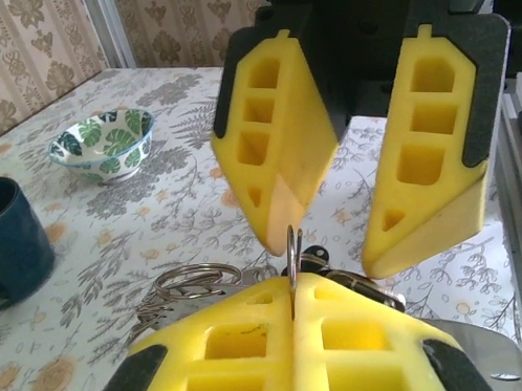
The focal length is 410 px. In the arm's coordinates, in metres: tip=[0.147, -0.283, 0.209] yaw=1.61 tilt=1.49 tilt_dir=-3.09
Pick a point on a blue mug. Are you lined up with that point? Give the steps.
Blue mug: pixel (0, 251)
Going straight down, the gripper lands: below the picture
Offset right in the picture: about -0.252 m
Offset up in the picture: about 0.172 m
Picture right, in the arm's axes = (cos(yaw), sin(yaw)) = (cos(1.61), sin(1.61)) = (-0.039, 0.999)
Picture up, in the arm's axes = (-sin(yaw), cos(yaw)) = (-0.999, -0.039)
Move = offset right * picture right + offset up * picture up = -0.252 * (-0.039, 0.999) + 0.172 * (-0.999, -0.039) = (-0.162, -0.258) m
Goal = tip + move = (0.147, -0.283) + (-0.162, -0.258) = (-0.015, -0.541) m
Distance to move = sqrt((-0.162)^2 + (-0.258)^2) = 0.305 m
Lined up (within 0.02 m)? 0.305 >= 0.02, so no
